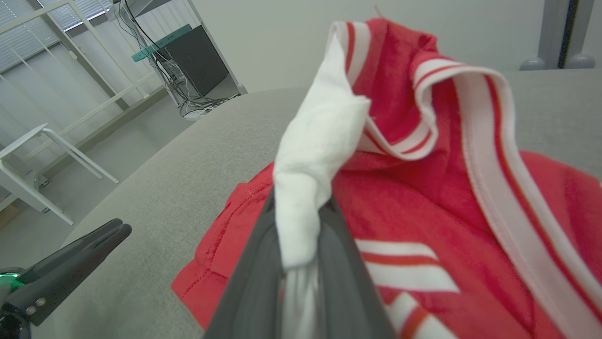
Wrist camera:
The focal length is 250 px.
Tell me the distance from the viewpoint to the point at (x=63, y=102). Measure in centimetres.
173.1 centimetres
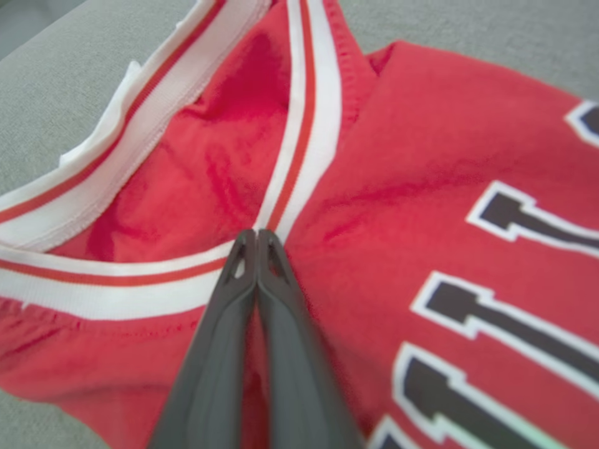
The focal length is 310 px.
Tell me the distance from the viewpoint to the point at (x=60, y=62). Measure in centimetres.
21.5 centimetres
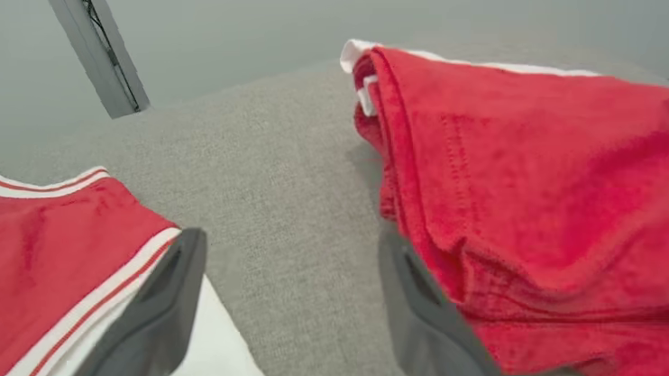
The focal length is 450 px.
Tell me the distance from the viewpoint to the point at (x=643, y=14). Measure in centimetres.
74.7 centimetres
